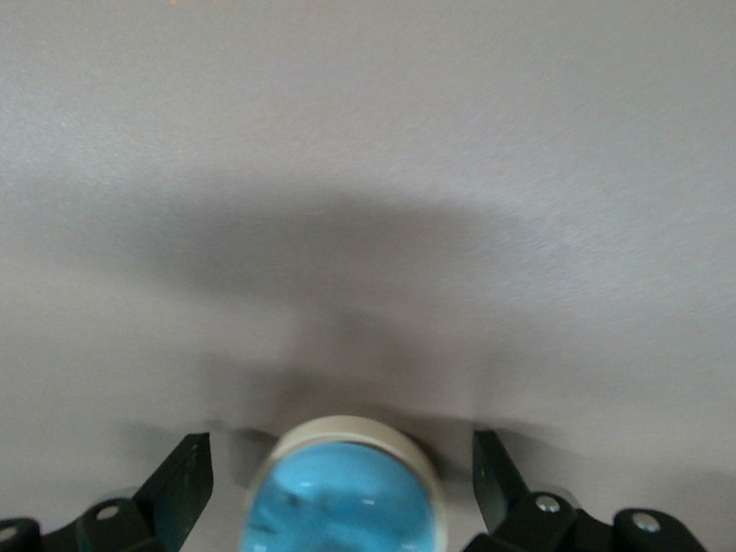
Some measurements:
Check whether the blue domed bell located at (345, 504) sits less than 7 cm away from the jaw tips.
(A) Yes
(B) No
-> (A) Yes
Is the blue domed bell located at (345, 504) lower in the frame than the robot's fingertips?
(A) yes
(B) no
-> (A) yes
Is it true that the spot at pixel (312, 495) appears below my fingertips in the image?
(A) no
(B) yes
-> (B) yes
